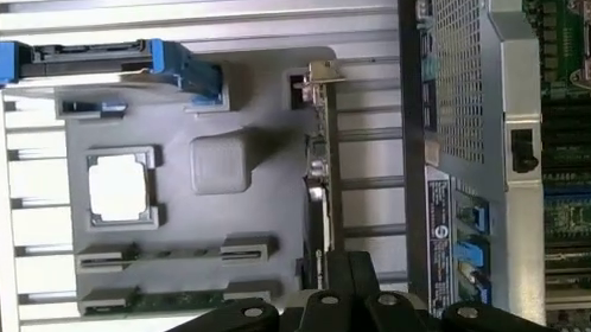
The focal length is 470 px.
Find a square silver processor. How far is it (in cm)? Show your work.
Location: (119, 172)
Opposite edges: (121, 147), (125, 229)
Size in the image = sqrt((125 - 121)**2 + (229 - 147)**2) = 82 px
True size ~ 6.4 cm
Depth = focal length * true size / size in the image = 470 * 6.4 / 82 = 36.7 cm
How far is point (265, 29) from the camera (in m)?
0.380
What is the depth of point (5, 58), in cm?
21.8
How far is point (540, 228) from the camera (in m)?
0.208
